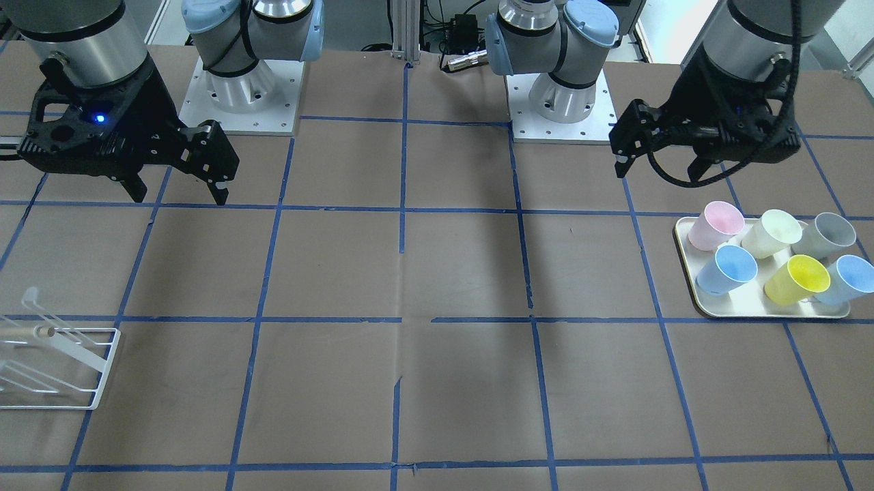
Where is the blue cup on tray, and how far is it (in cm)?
(853, 273), 88.3 cm
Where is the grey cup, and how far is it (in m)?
(825, 236), 0.914 m
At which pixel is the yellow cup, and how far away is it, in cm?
(801, 277), 88.5 cm
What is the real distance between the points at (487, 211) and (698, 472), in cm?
57.8
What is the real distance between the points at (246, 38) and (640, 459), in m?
1.024
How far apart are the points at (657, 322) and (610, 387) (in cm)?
15.8
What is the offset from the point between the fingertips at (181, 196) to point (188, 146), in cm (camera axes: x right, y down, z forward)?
4.7, -3.9, -7.6
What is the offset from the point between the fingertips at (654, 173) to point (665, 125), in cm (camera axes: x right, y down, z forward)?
-2.8, -3.6, -8.6
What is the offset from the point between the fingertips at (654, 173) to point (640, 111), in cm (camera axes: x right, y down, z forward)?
-5.7, -4.8, -9.4
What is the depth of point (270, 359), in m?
0.805
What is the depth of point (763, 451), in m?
0.769
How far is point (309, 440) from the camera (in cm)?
74.4
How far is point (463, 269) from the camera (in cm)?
90.8
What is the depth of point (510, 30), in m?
0.899
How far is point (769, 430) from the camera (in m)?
0.784
